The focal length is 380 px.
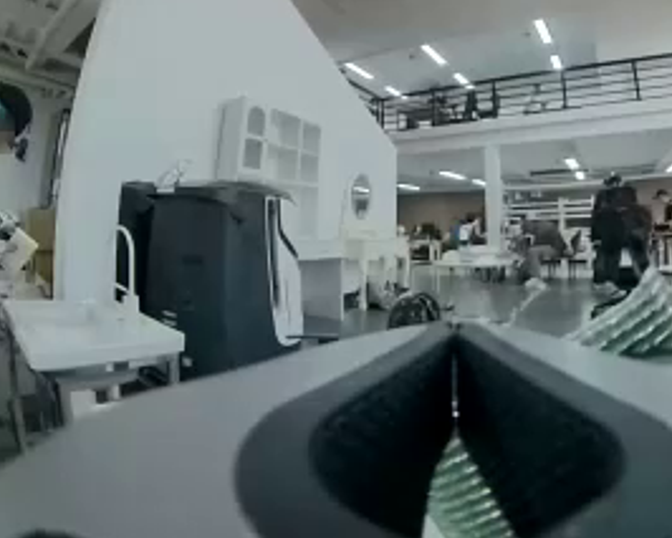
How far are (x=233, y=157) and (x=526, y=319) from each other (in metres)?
2.93

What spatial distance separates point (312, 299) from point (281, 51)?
7.947 feet

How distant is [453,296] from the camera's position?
188.63 inches

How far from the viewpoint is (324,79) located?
3.98m

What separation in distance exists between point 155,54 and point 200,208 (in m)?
1.53

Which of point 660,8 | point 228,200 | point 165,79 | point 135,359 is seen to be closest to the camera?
point 135,359

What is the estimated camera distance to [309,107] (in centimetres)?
383.5

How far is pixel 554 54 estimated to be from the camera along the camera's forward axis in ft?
20.14

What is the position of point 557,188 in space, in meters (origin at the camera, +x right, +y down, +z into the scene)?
(4.388, -1.432, 6.657)

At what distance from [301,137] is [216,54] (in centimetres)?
109.7

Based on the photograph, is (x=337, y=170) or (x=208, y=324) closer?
(x=208, y=324)

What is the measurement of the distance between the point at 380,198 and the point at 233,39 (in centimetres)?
274.4

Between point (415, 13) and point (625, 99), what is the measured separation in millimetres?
4566

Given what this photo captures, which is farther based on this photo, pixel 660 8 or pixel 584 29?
pixel 584 29

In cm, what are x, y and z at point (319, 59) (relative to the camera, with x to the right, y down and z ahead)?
(-29.1, -228.8, 388.3)

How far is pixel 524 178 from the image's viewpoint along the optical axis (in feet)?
22.91

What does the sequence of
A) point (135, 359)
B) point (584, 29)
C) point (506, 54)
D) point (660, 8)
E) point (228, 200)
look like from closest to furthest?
point (135, 359), point (228, 200), point (660, 8), point (584, 29), point (506, 54)

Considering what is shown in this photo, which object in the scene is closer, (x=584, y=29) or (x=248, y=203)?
(x=248, y=203)

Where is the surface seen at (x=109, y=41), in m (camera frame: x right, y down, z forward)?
(-1.193, -0.996, 1.628)

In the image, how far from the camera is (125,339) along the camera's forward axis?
1.24 metres

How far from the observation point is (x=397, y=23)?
21.820 feet

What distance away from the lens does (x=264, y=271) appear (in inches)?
76.58

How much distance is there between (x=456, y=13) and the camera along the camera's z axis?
5.93 metres
